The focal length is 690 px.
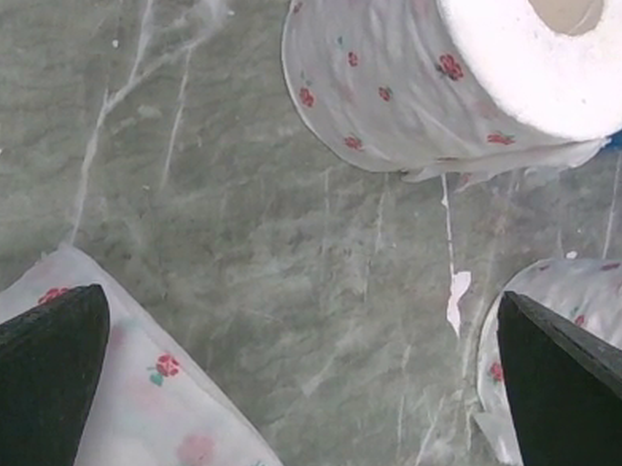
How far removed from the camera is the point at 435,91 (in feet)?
0.744

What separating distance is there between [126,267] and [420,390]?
15.4 centimetres

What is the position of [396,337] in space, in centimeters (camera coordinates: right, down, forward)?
(4.1, 5.0, 32.9)

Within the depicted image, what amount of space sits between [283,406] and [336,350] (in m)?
0.034

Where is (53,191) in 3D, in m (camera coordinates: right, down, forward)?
(-0.097, -0.016, 0.261)

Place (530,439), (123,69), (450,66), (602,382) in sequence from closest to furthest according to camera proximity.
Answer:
1. (602,382)
2. (530,439)
3. (450,66)
4. (123,69)

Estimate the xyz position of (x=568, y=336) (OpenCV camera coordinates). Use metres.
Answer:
(0.043, 0.017, 0.113)

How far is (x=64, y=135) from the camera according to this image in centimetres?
26.3

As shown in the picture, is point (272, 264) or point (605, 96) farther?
point (272, 264)

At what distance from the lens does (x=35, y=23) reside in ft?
0.849

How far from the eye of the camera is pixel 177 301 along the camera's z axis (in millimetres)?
282

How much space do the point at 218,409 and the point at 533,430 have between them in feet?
0.273

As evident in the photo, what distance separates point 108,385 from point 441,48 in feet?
0.452

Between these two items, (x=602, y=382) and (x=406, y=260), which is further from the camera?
(x=406, y=260)

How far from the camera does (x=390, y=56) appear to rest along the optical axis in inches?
9.27

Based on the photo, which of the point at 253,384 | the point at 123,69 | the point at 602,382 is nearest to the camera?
the point at 602,382

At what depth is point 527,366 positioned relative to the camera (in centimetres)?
12.7

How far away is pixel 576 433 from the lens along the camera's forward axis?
4.07 inches

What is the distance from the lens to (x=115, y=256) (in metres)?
0.271

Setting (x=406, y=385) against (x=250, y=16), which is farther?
(x=406, y=385)

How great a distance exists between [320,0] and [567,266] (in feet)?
0.599

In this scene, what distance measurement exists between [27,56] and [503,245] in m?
0.243

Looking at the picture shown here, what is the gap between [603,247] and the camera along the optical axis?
0.394 metres
